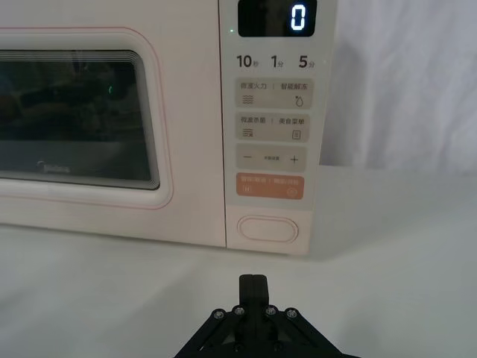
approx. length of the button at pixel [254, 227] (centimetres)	5.7
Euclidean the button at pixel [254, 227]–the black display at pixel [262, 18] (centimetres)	17.5
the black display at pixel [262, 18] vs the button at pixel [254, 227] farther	button
